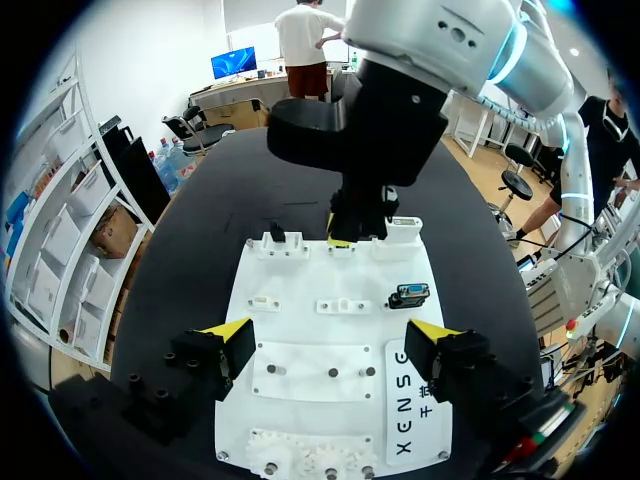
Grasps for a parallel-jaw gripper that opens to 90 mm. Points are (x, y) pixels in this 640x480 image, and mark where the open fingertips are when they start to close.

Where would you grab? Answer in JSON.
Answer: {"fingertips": [[371, 298], [437, 301]]}

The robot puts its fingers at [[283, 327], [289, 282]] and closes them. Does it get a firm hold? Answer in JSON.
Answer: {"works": false, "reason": "misses"}

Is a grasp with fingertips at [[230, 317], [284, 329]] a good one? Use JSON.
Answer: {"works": false, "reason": "misses"}

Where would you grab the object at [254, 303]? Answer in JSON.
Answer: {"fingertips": [[258, 317], [263, 287]]}

